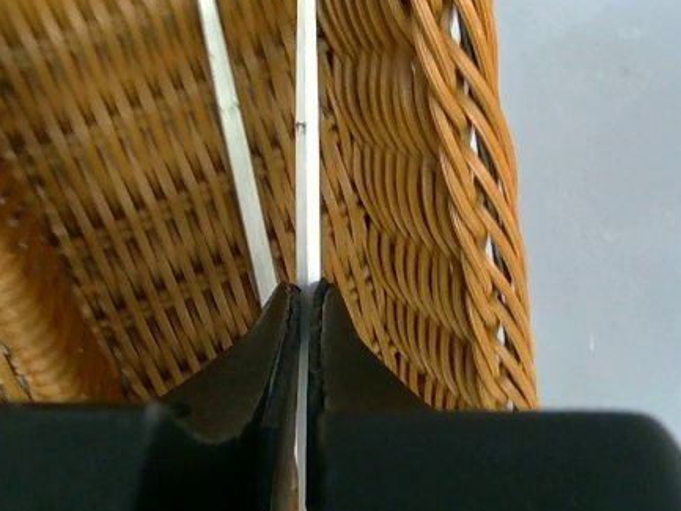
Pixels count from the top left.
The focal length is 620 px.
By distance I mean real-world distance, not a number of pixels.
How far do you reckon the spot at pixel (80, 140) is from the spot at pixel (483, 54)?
0.096 m
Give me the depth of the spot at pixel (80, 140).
0.148 m
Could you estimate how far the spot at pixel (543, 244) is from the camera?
0.245 m
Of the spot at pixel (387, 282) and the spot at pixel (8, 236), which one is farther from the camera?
the spot at pixel (387, 282)
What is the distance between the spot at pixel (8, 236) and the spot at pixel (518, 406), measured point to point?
0.133 m
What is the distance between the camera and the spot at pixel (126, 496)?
0.032 m
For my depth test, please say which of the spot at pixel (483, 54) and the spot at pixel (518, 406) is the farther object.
the spot at pixel (518, 406)
